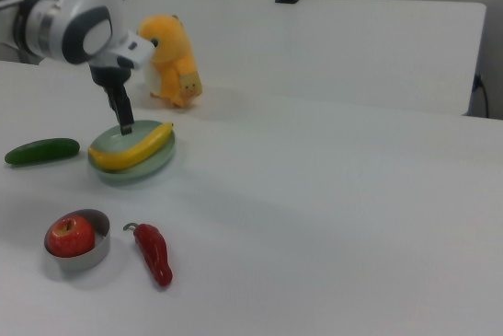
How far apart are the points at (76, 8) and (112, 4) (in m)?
0.077
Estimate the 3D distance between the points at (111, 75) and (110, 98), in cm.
6.2
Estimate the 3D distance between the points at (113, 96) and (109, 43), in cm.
12.1
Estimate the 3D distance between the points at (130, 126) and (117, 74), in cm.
12.4
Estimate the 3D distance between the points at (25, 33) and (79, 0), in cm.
10.2
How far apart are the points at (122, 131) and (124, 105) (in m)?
0.082
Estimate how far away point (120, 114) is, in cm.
104.8
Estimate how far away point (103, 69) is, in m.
1.020
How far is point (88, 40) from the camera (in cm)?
88.6
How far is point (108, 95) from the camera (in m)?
1.075
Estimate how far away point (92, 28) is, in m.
0.882
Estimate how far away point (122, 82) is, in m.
1.048
